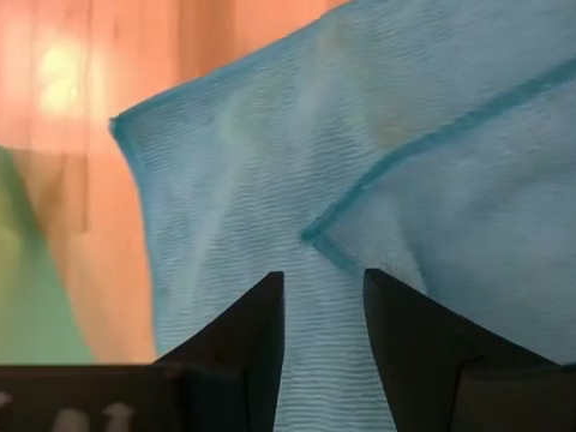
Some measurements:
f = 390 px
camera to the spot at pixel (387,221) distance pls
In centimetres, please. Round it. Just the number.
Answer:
13
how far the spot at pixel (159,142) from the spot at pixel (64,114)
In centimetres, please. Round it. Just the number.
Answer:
10
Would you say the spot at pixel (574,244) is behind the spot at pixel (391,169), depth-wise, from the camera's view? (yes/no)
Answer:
no
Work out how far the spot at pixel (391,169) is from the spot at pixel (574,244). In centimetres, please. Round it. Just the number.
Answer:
5
